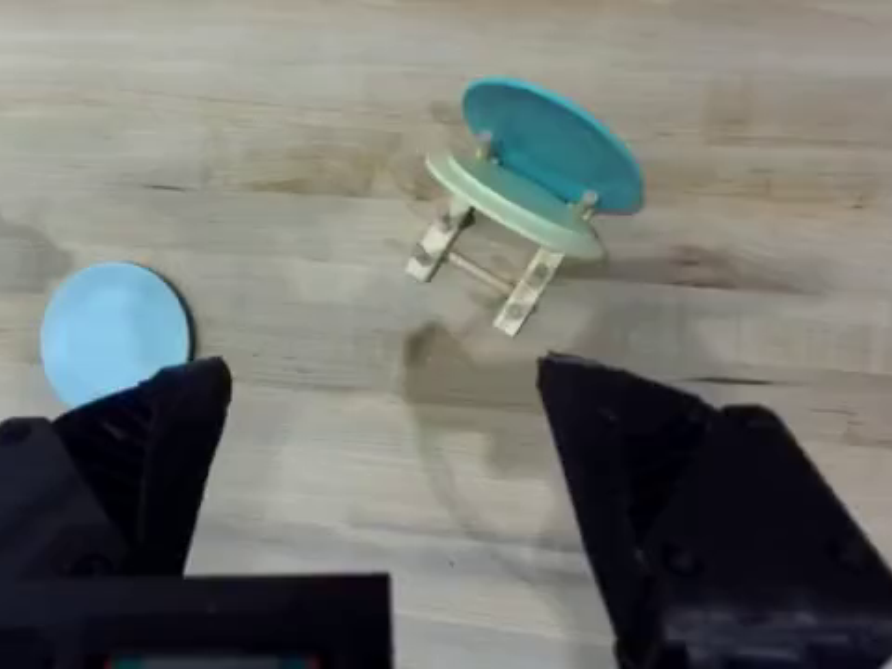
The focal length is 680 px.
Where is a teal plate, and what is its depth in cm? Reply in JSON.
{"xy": [554, 145], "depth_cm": 36.8}
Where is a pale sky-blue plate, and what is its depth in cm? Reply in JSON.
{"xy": [118, 335], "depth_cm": 49.3}
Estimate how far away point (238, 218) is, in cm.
48.3
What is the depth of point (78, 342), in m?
0.497
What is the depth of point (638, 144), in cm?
44.0
